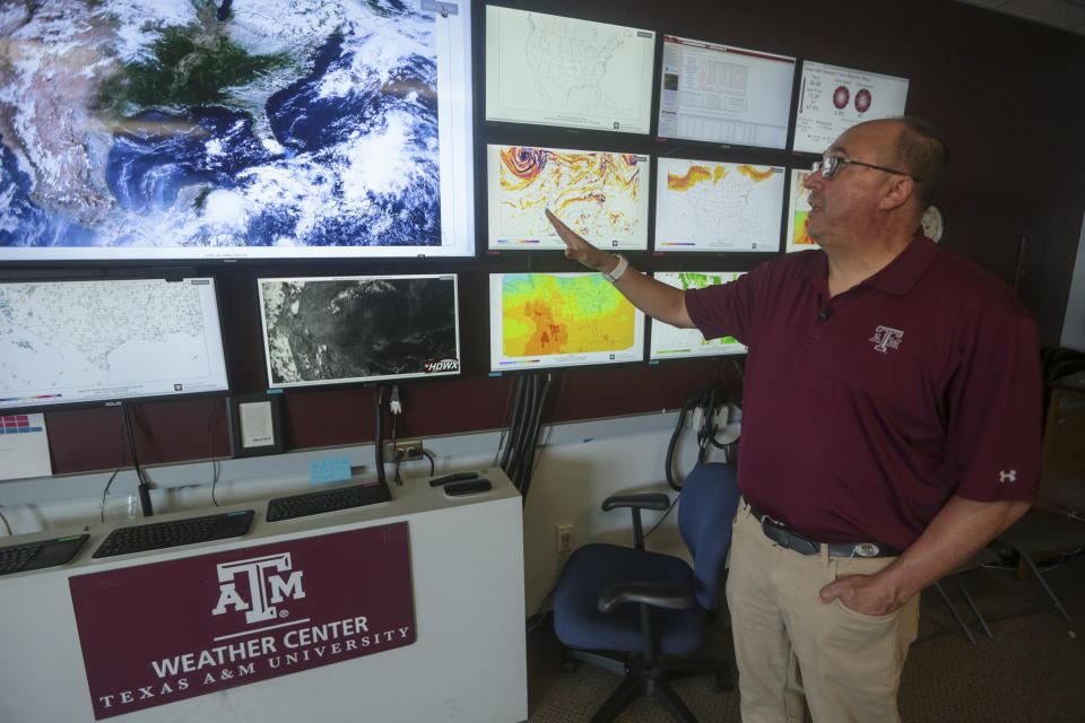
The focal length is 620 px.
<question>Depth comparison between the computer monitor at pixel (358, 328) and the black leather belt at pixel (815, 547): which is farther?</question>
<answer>computer monitor</answer>
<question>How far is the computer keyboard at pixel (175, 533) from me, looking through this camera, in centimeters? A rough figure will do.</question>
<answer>124</answer>
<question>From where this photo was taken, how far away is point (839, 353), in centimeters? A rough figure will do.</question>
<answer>110</answer>
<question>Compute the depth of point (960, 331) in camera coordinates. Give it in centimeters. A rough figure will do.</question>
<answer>101</answer>
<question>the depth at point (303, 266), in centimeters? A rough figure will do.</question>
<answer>139</answer>
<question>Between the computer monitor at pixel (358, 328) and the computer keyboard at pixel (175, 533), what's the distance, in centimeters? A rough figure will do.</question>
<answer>56</answer>
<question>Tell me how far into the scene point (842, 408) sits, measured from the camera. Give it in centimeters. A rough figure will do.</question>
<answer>109</answer>
